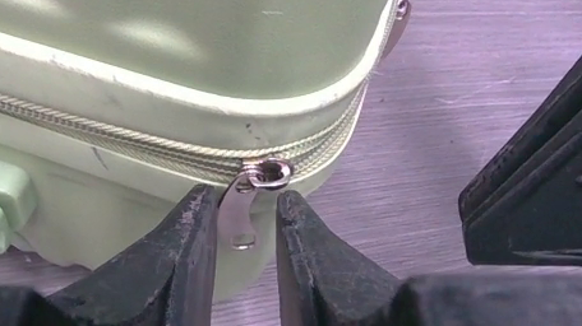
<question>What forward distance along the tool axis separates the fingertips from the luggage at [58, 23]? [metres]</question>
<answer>Around 0.014 m</answer>
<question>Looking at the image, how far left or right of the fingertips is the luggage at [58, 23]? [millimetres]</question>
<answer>Left: 40 mm</answer>
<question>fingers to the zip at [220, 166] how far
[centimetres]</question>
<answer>Around 1.5 cm</answer>
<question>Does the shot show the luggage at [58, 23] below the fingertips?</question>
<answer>No</answer>
